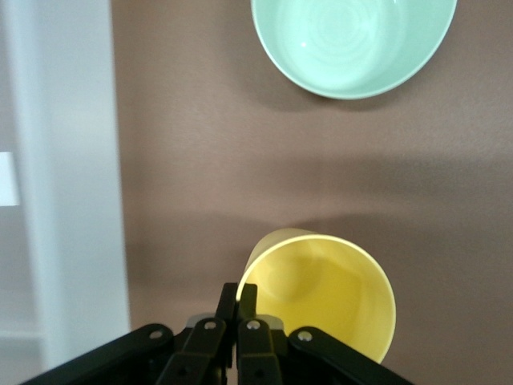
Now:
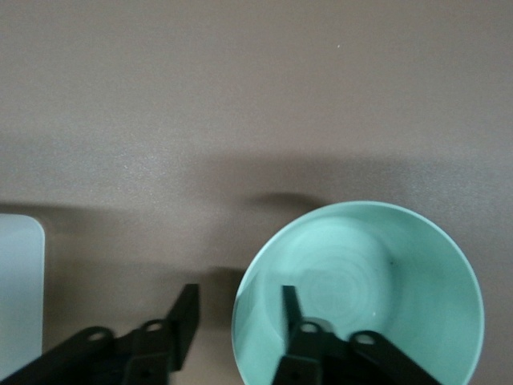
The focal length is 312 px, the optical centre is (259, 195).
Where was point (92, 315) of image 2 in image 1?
[147, 60]
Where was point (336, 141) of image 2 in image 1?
out of view
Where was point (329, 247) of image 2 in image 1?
out of view
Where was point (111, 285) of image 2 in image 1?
[159, 34]
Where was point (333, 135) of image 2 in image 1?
out of view
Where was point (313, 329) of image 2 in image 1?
on the gripper
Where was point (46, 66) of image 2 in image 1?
out of view
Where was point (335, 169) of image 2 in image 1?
out of view
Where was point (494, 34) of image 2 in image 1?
out of view
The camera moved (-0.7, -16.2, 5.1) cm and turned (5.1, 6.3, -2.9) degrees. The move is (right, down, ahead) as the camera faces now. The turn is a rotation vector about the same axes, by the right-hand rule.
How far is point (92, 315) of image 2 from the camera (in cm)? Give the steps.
Match in image 1: (147, 60)
Lens distortion: small
Without the rotation = (147, 60) rotated by (-5.1, -6.3, 2.9) degrees = (118, 80)
Disparity in y = 80 - 315 = -235 px
Pixels from centre = 80 - 195 = -115 px
Depth = (focal length * move down - pixels from centre * move ahead) / disparity = (312 * (-16.2) - (-115) * 5.1) / (-235) = (-5054.4 - (-586.5)) / (-235) = -4467.9 / (-235) = 19.0 cm
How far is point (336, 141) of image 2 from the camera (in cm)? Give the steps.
Match in image 1: out of view, so can't triangulate
Estimated depth ~ 18.7 cm
